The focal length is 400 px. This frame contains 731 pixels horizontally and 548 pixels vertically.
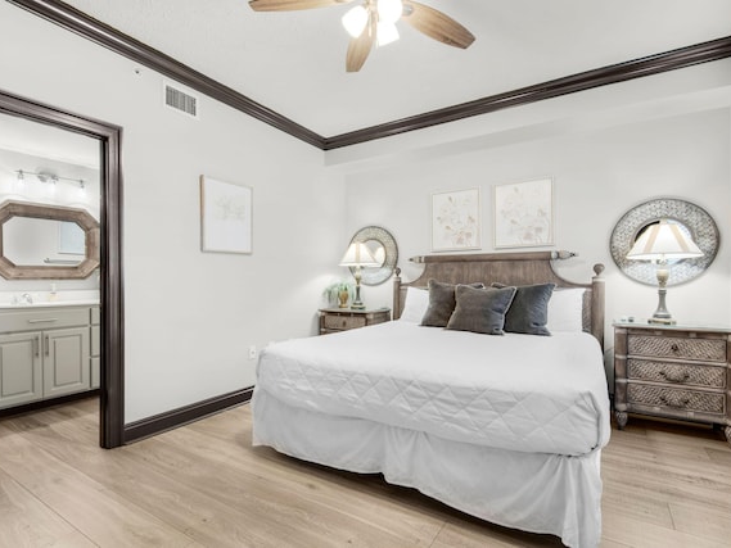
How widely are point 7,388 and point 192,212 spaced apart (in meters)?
2.11

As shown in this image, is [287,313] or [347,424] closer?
[347,424]

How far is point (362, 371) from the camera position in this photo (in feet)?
6.74

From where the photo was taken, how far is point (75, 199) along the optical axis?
13.9ft

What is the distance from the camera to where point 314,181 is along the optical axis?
4.38m

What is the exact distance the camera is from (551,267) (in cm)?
360

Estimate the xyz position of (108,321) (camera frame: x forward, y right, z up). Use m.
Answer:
(2.51, -1.63, -0.30)

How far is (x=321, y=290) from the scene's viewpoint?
4.54 m

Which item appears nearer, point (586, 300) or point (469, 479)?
point (469, 479)

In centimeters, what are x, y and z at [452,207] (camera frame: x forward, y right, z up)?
(415, 90, 69)

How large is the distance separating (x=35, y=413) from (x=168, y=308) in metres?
1.66

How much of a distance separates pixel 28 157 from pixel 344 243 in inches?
131

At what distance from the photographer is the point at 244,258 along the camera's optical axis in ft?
11.6

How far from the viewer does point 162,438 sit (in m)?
2.71

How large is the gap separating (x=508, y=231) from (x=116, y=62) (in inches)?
133

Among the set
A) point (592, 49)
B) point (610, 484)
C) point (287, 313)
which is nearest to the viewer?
point (610, 484)

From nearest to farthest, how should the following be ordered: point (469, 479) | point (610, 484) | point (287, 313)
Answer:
point (469, 479) → point (610, 484) → point (287, 313)

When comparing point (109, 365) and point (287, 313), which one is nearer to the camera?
point (109, 365)

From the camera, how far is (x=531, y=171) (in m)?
3.77

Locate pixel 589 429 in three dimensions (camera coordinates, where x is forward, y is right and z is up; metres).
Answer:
(1.55, 0.86, -0.60)

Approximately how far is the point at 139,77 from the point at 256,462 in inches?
104

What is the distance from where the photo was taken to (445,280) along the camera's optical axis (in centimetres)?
406

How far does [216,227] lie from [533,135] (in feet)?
9.27
